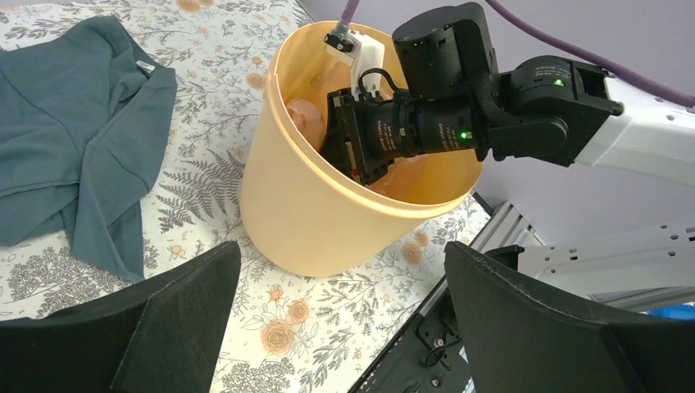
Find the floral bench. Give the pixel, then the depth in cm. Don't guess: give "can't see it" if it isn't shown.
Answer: (217, 49), 62cm
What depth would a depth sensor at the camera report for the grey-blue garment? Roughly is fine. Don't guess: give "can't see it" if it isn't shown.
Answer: It's about 39cm away.
